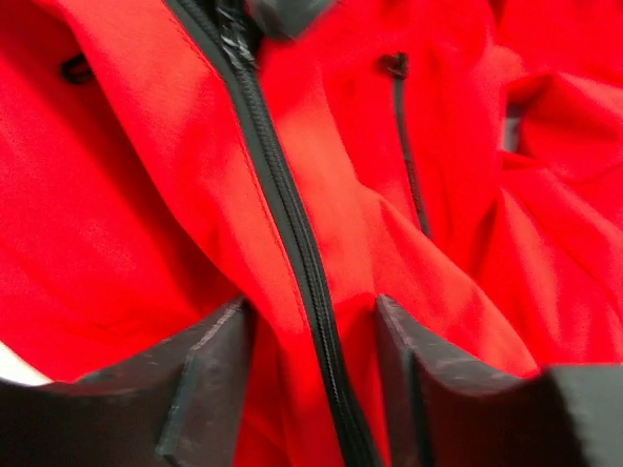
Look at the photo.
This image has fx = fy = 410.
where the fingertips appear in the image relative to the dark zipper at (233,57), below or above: below
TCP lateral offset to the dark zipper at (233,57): 2.3 centimeters to the left
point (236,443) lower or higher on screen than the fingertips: lower
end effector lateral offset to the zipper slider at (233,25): 2.3 centimeters to the left
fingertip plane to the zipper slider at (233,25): 4.8 centimeters
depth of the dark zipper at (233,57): 12.1 centimeters
